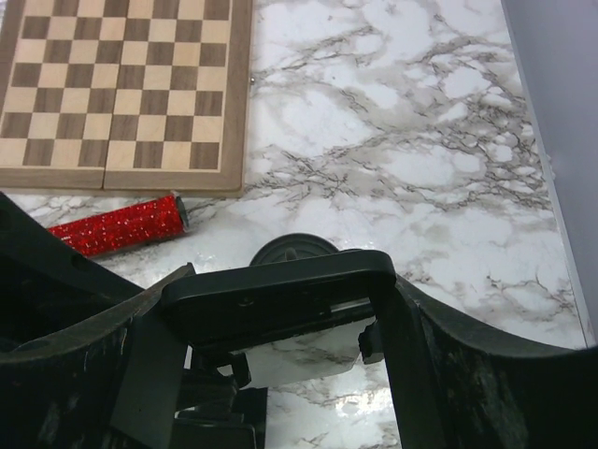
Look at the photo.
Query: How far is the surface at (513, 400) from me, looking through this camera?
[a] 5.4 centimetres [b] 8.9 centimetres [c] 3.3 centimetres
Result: a
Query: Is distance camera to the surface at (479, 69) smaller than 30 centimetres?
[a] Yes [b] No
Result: b
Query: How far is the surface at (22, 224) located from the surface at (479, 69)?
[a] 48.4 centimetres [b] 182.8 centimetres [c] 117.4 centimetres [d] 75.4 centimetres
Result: a
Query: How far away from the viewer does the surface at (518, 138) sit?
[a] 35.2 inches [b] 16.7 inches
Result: b
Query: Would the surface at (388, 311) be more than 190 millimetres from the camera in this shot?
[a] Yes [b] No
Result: b
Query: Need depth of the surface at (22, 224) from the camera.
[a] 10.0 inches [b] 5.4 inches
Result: b
